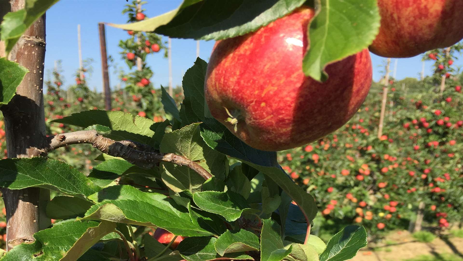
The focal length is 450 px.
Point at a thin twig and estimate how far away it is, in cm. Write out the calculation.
Pixel: (121, 151)
Edges: (49, 137), (211, 176)
Apparent span = sqrt((211 - 49)**2 + (176 - 137)**2) = 167 px
Physical span ~ 11.5 cm
Distance = focal length * physical span / apparent span = 450 * 11.5 / 167 = 31.0 cm
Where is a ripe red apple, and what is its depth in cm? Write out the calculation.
Pixel: (282, 86)
Edges: (205, 81), (366, 93)
Apparent span = sqrt((366 - 205)**2 + (93 - 81)**2) = 161 px
Physical span ~ 8.6 cm
Distance = focal length * physical span / apparent span = 450 * 8.6 / 161 = 24.0 cm
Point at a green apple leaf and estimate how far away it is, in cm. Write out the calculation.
Pixel: (142, 210)
Edges: (88, 197), (211, 232)
Apparent span = sqrt((211 - 88)**2 + (232 - 197)**2) = 128 px
Physical span ~ 8.1 cm
Distance = focal length * physical span / apparent span = 450 * 8.1 / 128 = 28.5 cm
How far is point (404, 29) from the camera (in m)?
0.241
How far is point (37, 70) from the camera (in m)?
0.308
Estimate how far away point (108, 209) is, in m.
0.256
